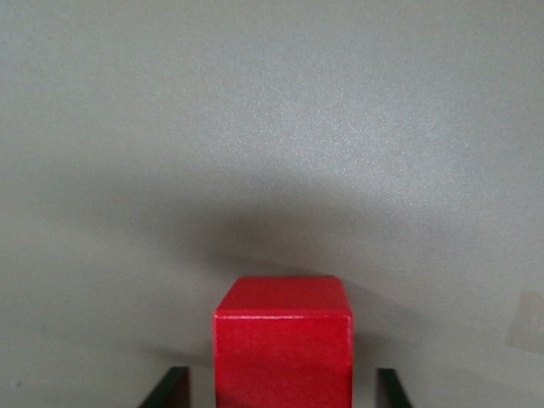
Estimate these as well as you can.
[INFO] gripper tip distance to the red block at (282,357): 0.03 metres.
